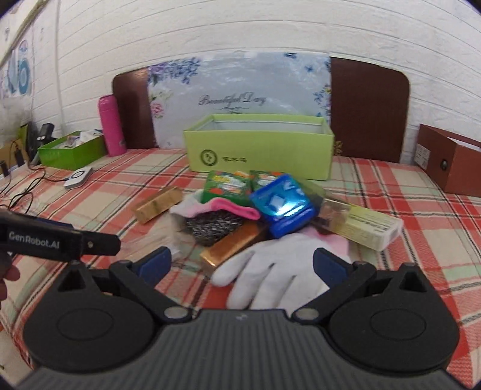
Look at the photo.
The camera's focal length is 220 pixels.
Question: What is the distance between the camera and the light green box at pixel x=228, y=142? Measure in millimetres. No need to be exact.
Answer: 404 mm

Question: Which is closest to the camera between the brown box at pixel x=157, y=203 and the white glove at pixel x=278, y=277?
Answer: The white glove

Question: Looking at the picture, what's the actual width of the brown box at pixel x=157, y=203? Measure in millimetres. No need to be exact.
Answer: 31 mm

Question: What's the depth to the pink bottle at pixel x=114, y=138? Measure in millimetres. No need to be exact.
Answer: 601 mm

